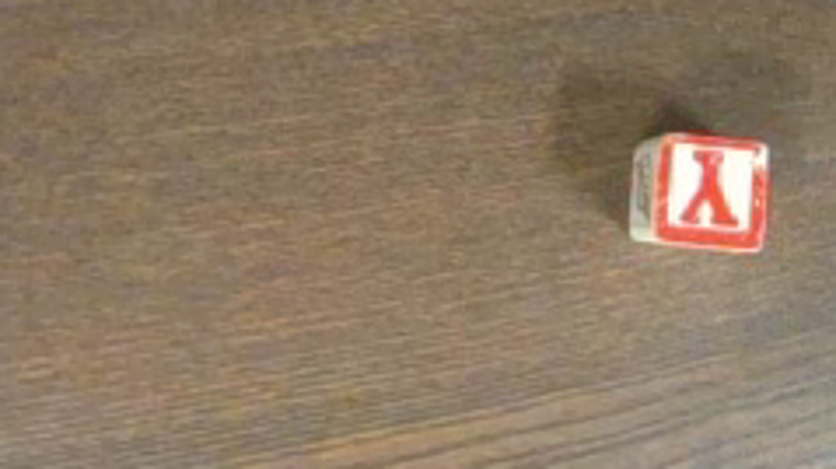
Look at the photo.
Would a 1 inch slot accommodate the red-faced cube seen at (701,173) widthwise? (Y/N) N.
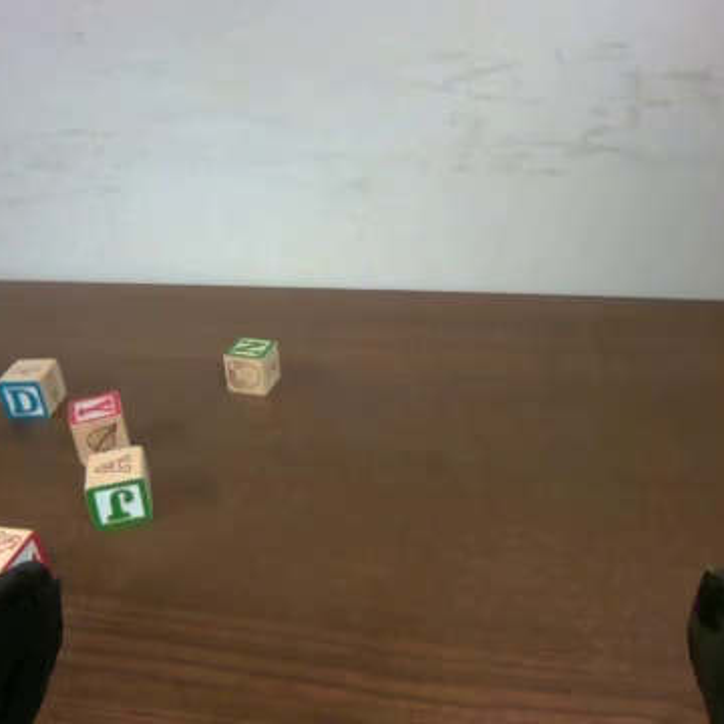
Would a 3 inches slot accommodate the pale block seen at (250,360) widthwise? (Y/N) Y.
